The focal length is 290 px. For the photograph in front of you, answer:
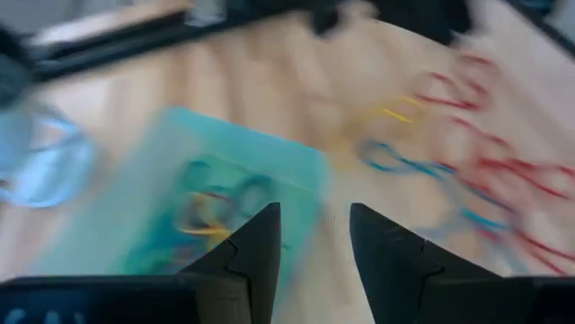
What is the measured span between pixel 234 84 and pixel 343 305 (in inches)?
11.98

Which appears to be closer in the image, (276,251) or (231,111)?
(276,251)

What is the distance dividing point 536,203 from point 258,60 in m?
0.361

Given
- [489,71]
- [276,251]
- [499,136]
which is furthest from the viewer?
[489,71]

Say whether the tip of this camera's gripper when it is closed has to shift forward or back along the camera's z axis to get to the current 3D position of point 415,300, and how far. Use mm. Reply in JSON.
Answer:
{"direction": "back", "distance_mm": 48}

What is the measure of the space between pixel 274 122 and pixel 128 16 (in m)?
0.394

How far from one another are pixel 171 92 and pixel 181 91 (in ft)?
0.051

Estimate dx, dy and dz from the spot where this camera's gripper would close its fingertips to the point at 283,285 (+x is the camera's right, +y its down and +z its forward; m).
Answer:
(-0.016, 0.086, 0.142)

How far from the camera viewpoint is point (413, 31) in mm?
245

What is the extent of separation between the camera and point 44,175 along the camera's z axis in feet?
1.140

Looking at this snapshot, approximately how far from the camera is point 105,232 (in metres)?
0.308

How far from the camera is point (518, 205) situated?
0.253m

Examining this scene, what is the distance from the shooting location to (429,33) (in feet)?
0.781

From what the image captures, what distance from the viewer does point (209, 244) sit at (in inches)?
10.91

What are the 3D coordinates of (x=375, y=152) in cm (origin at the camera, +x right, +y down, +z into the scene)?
(8.9, -1.3, 30.6)

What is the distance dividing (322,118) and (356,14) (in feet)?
0.674

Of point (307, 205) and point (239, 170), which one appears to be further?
point (239, 170)

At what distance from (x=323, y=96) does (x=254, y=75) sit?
10.8 cm

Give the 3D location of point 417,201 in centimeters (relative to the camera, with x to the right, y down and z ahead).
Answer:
(11.9, 3.4, 27.1)

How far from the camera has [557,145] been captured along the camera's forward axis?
27.6 centimetres

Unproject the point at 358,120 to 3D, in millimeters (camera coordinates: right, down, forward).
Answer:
(77, -51, 332)

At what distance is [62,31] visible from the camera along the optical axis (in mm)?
539

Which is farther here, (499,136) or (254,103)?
(254,103)

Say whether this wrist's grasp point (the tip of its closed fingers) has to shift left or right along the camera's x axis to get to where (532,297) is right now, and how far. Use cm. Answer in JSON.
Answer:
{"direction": "right", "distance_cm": 2.0}

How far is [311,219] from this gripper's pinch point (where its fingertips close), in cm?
17.3

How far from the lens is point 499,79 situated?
329 millimetres

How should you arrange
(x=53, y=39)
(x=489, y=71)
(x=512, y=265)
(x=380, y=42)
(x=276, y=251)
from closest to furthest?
(x=276, y=251) → (x=512, y=265) → (x=489, y=71) → (x=380, y=42) → (x=53, y=39)
